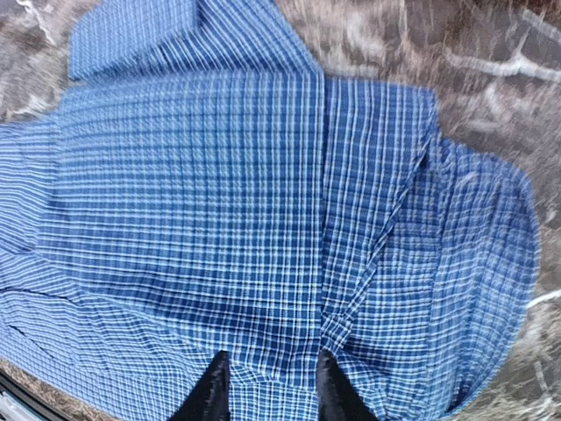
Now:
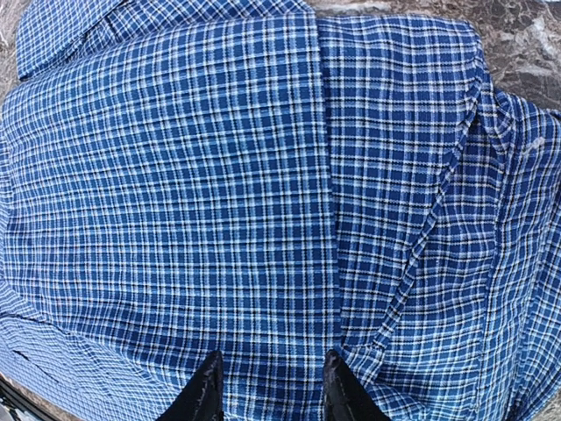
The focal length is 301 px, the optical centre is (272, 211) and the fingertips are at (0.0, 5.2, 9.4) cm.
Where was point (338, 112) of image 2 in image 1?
[332, 145]
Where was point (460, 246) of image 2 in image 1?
[411, 245]
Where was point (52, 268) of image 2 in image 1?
[87, 241]
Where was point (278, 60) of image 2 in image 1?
[296, 105]
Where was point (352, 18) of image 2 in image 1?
[349, 81]
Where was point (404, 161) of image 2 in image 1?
[374, 182]
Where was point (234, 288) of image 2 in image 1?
[244, 265]
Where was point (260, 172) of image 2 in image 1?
[273, 181]
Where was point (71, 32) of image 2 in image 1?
[124, 49]
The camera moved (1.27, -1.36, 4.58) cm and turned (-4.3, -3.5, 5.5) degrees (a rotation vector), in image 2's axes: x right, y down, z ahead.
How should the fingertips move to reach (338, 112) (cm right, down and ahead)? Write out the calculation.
Same point in image 1: (332, 145)
Lens distortion: small
With the camera's turn undone = (332, 145) rotated by (4.3, 3.5, -5.5) degrees = (345, 113)
Parallax in x = 345 - 338 = 7 px, too small to triangulate
Depth: about 10.1 cm
Right of the camera: about 2.3 cm
Down from the camera: about -3.5 cm
Offset = (right, down, depth) - fingertips = (2.3, -3.5, 10.1) - (0.0, 5.2, 9.4) = (2.3, -8.7, 0.7) cm
Between the fingers? no
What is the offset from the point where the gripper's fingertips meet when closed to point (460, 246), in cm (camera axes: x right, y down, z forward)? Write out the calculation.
Same point in image 1: (411, 245)
Lens distortion: noticeable, but triangulation still works here
With the camera's turn undone = (411, 245) rotated by (4.3, 3.5, -5.5) degrees = (435, 208)
Parallax in y = 208 - 246 = -38 px
Pixels from centre = 208 - 211 = -3 px
Depth = (focal length * move down - pixels from centre * move ahead) / parallax = (301 * (-1.36) - (-3) * 4.58) / (-38) = (-409.36 - (-13.74)) / (-38) = -395.62 / (-38) = 10.4 cm
Right of the camera: about 7.5 cm
Down from the camera: about 1.4 cm
Offset = (right, down, depth) - fingertips = (7.5, 1.4, 10.4) - (0.0, 5.2, 9.4) = (7.5, -3.8, 1.0) cm
Between the fingers? no
